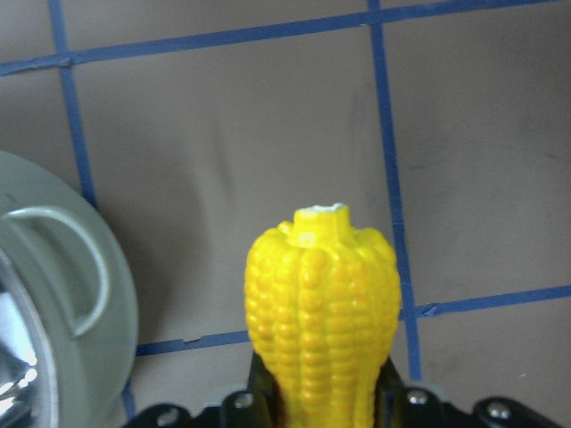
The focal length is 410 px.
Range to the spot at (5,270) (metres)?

0.201 metres

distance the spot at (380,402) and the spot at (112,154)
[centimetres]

28.1 centimetres

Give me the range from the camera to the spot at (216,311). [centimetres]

34.2 centimetres

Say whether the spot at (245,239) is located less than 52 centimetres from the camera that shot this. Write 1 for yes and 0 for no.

1

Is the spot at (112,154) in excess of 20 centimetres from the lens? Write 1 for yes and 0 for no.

1

